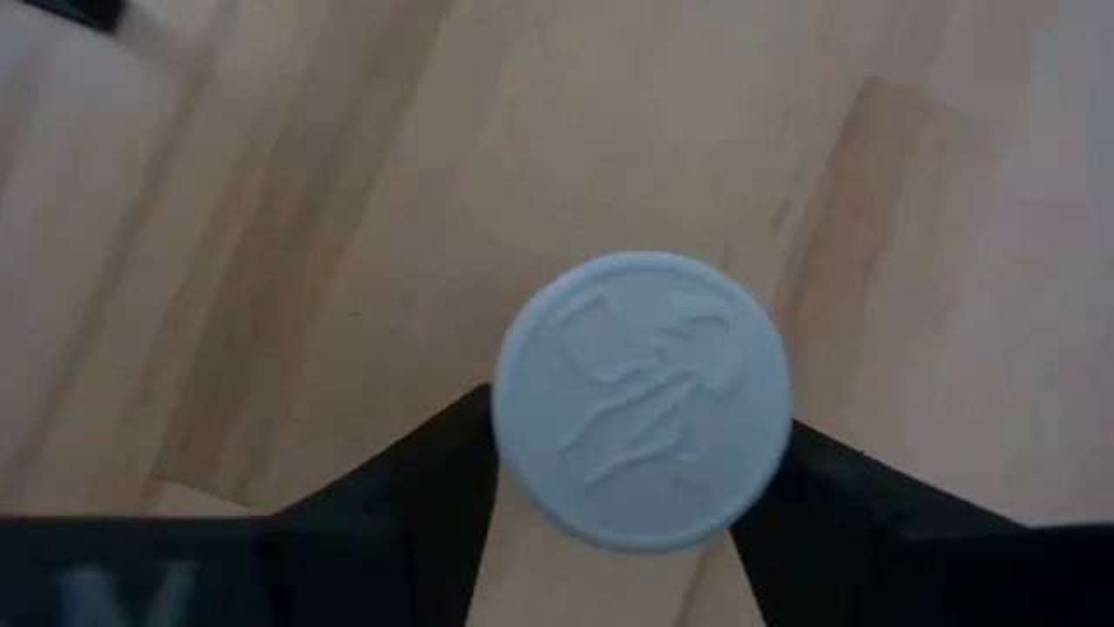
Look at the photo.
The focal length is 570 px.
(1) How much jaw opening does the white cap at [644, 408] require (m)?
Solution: About 0.039 m.
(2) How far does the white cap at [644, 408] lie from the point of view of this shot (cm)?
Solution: Depth: 7.3 cm.
